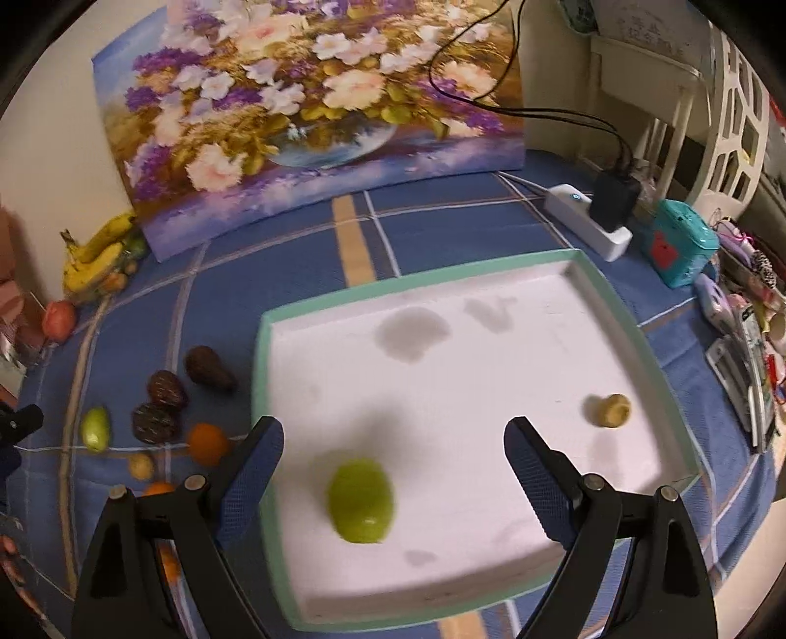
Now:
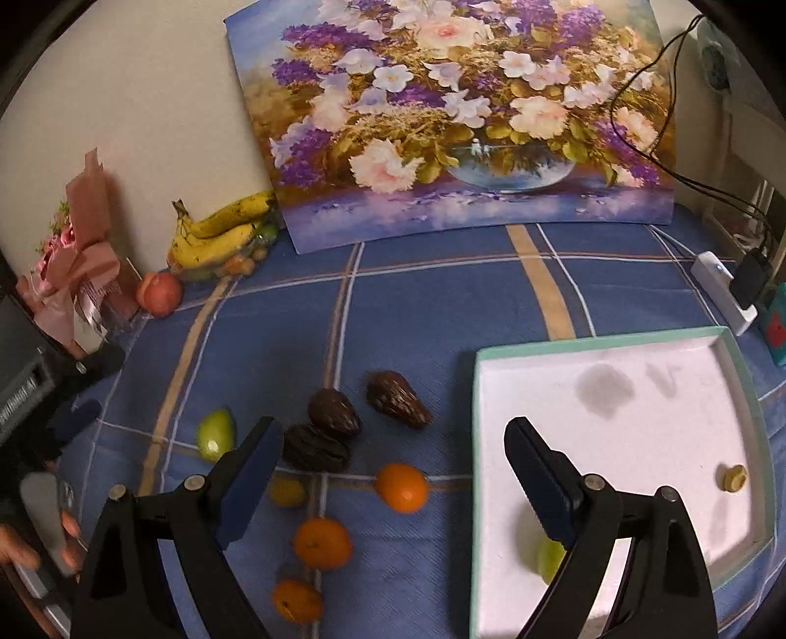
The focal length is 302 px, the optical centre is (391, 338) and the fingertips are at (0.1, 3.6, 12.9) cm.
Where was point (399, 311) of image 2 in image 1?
[223, 295]
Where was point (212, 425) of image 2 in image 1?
[91, 421]
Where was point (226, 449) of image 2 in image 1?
[104, 439]
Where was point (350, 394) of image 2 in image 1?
[181, 373]
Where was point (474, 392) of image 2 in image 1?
[258, 353]
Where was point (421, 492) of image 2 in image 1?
[219, 447]
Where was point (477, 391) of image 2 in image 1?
[262, 352]
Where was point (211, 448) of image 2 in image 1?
[92, 440]
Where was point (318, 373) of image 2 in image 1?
[161, 361]
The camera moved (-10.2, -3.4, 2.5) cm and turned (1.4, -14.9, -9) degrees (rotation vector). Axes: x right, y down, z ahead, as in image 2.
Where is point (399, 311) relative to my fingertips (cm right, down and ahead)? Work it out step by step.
Match in image 1: (223, 295)
Lens distortion: too large to triangulate
Estimated depth ≈ 30.1 cm
Right of the camera = (x - centre x) × depth / focal length = (399 - 391) × 30.1 / 302 = 0.8 cm
Down from the camera = (y - centre y) × depth / focal length = (311 - 338) × 30.1 / 302 = -2.7 cm
Offset = (right, down, depth) - fingertips = (0.8, -2.7, 30.1) - (0.1, 3.6, 12.9) = (0.7, -6.3, 17.2) cm
Between the fingers? no
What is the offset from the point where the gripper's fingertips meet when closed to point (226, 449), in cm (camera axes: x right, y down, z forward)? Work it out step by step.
Match in image 1: (104, 439)
Lens distortion: large, but it mostly cancels out here
With the camera's turn undone = (104, 439) rotated by (-1.4, 14.9, 9) degrees = (215, 396)
Parallax in y = 396 - 449 = -53 px
Pixels from centre = 396 - 338 = 58 px
Depth = (focal length × move down - pixels from centre × move ahead) / parallax = (302 × (-3.4) - 58 × 2.5) / (-53) = (-1026.8 - 145) / (-53) = -1171.8 / (-53) = 22.1 cm
Right of the camera ≈ -14.4 cm
Down from the camera ≈ 9.6 cm
Offset = (right, down, depth) - fingertips = (-14.4, 9.6, 22.1) - (0.1, 3.6, 12.9) = (-14.5, 6.0, 9.2) cm
Between the fingers? no
